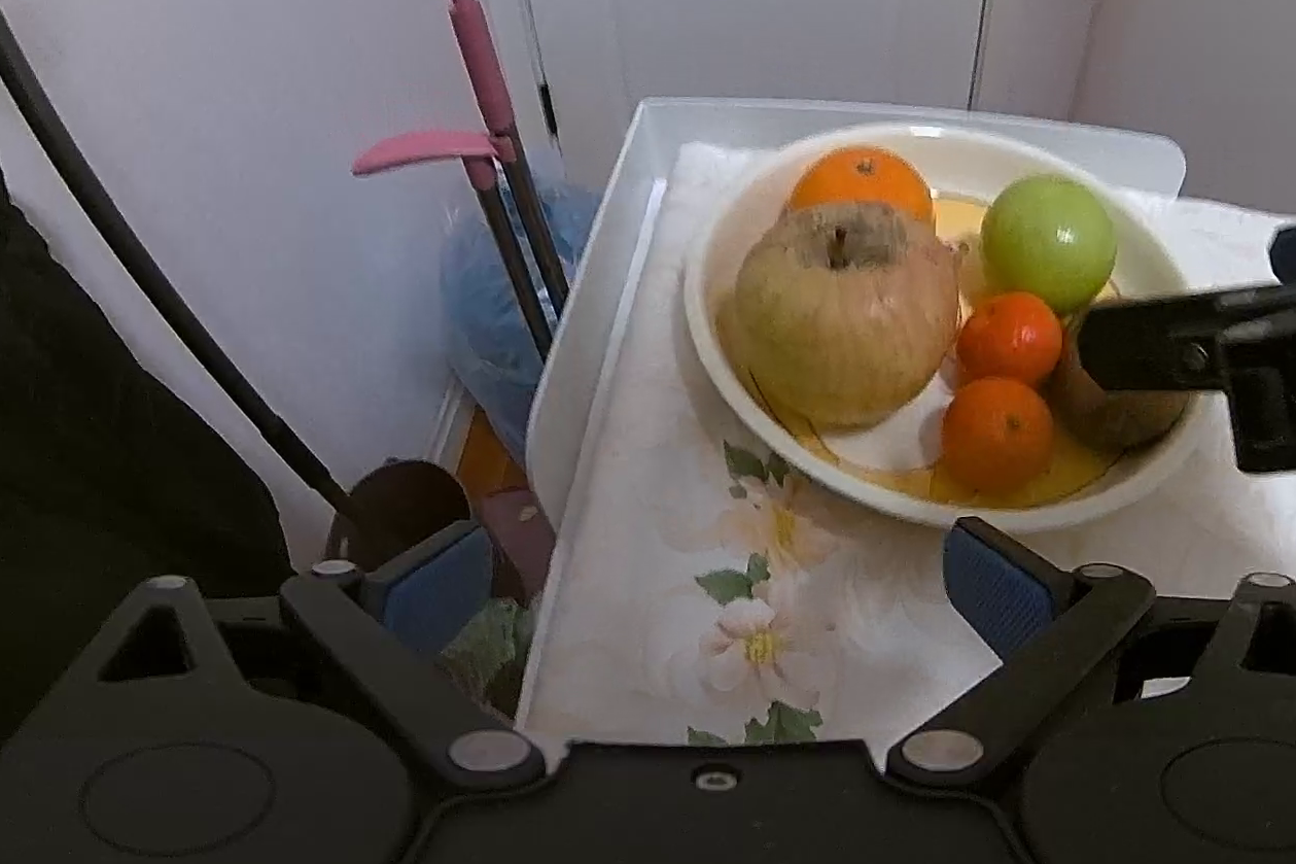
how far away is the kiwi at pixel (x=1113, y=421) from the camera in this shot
22.5 centimeters

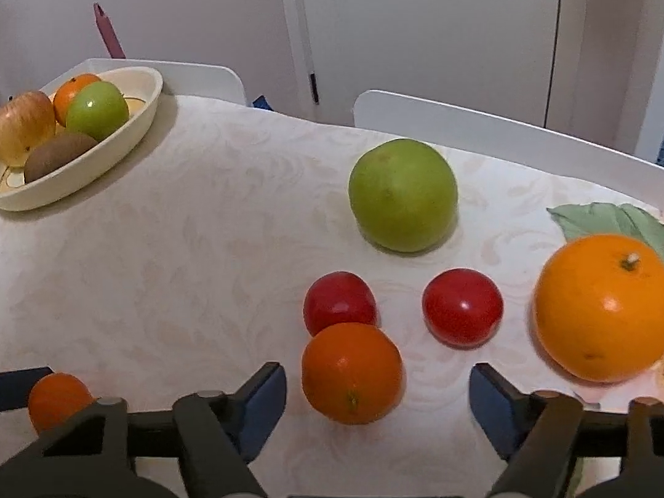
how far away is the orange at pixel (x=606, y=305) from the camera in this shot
14.6 centimeters

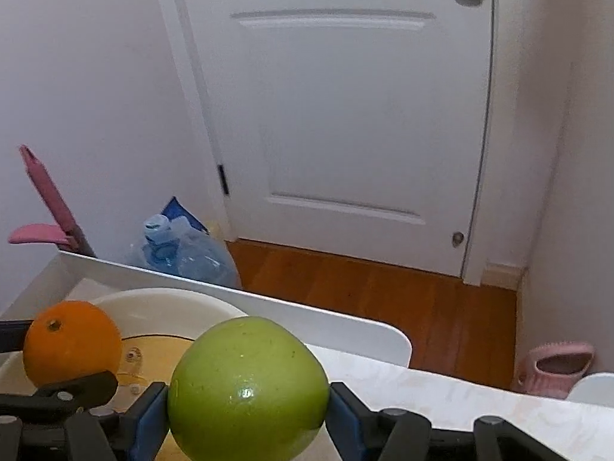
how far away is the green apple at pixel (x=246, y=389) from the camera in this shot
11.8 centimeters

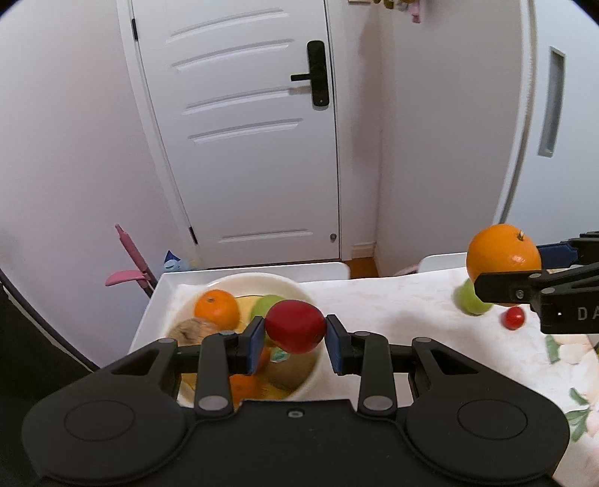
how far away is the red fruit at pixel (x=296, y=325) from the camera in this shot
13.9 centimeters

